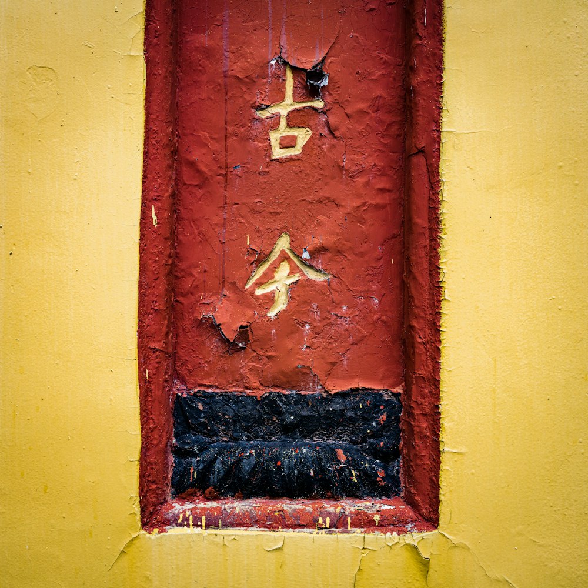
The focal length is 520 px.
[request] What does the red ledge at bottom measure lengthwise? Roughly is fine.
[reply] Somewhere around 285 mm.
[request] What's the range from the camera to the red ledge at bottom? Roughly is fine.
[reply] Maybe 535 mm.
